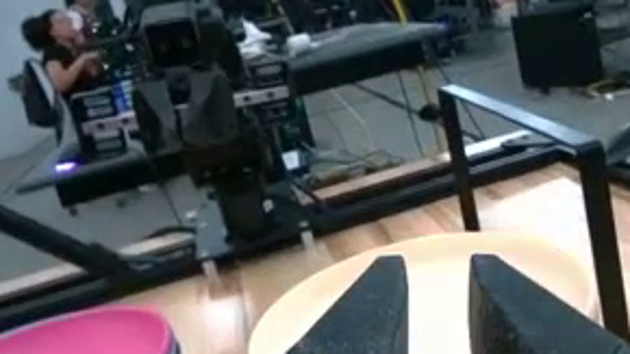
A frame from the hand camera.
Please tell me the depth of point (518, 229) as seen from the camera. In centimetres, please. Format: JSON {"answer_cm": 65.7}
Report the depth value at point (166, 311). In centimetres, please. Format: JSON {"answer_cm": 67.6}
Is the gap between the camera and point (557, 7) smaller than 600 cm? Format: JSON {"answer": true}
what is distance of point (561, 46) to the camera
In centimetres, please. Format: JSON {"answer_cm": 395.8}
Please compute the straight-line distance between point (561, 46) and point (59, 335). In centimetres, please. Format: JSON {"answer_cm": 393.4}
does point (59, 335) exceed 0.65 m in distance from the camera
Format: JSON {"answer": false}
